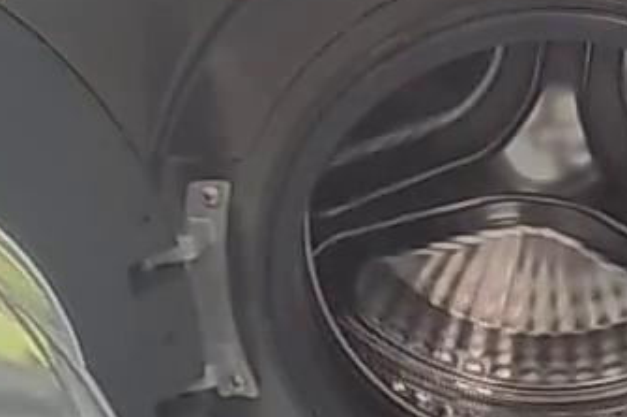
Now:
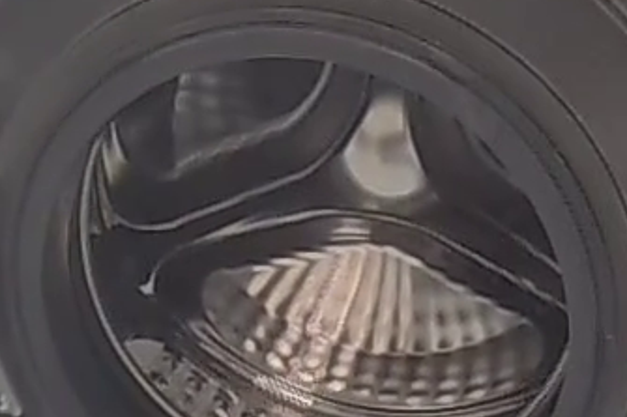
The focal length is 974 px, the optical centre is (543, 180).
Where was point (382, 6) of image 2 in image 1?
out of view
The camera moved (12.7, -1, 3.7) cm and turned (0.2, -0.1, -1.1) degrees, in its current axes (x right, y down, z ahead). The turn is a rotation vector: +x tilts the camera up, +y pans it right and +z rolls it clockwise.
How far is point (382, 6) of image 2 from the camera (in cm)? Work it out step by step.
In image 1: out of view, so can't triangulate
Estimated depth ~ 42.5 cm
